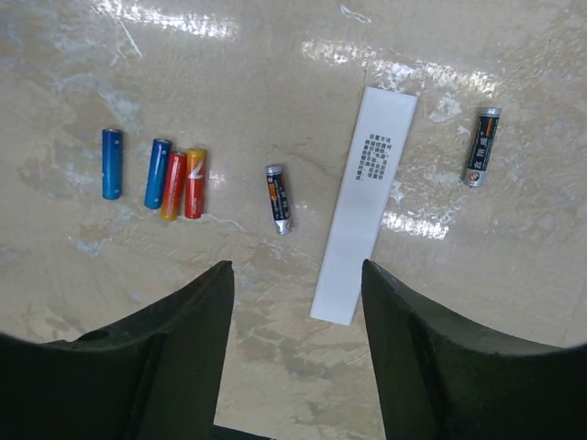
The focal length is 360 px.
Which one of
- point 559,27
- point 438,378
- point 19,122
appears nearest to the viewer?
point 438,378

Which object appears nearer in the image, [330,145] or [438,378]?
[438,378]

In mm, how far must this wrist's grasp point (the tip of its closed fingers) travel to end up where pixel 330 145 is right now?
90

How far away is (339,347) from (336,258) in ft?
0.24

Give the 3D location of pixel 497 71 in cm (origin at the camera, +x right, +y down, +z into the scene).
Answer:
(10.3, -8.1, 18.7)

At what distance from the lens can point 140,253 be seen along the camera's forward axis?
0.25 meters

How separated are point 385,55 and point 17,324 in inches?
12.93

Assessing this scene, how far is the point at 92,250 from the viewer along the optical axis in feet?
0.82

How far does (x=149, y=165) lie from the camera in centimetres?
22.4

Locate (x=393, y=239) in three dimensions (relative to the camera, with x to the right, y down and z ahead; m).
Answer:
(0.058, 0.009, 0.225)

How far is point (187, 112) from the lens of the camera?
211 millimetres

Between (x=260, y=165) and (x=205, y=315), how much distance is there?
130 millimetres

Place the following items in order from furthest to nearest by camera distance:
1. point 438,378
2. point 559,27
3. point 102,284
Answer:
point 102,284, point 559,27, point 438,378

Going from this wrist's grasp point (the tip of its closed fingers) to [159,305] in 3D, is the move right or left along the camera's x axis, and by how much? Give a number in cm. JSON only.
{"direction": "left", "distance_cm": 3.6}

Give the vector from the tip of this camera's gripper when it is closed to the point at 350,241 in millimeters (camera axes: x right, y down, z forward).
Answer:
(33, -8, 76)

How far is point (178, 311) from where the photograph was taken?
0.296ft

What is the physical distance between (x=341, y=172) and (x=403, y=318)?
13.6 centimetres

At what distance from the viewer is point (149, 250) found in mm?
246

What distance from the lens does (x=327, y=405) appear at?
27.8 cm

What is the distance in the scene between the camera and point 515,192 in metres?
0.21

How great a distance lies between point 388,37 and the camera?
0.613 ft

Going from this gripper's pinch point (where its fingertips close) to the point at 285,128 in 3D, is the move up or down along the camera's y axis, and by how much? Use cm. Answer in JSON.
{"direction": "up", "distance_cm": 7.4}

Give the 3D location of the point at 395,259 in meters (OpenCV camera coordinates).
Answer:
(0.060, 0.022, 0.230)

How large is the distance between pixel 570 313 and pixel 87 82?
33.2cm

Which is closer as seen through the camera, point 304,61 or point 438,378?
point 438,378

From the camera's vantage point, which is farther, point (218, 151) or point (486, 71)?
point (218, 151)

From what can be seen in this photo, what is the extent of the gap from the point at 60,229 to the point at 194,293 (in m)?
0.20
